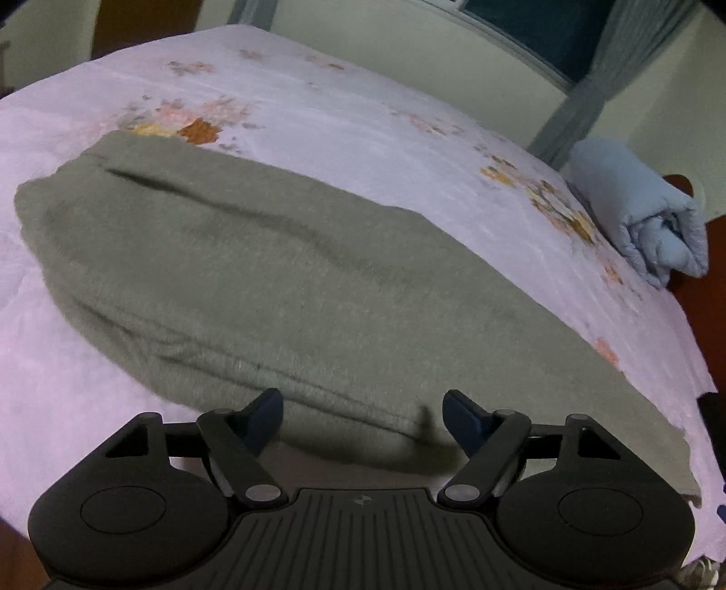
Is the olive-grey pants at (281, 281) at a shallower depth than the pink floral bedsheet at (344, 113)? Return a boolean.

True

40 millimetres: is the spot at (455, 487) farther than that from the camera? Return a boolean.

True

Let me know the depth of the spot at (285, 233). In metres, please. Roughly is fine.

0.25 metres

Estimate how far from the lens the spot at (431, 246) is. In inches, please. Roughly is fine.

12 inches

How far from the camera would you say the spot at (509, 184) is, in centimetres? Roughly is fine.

64 centimetres

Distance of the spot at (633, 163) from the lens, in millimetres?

772 millimetres

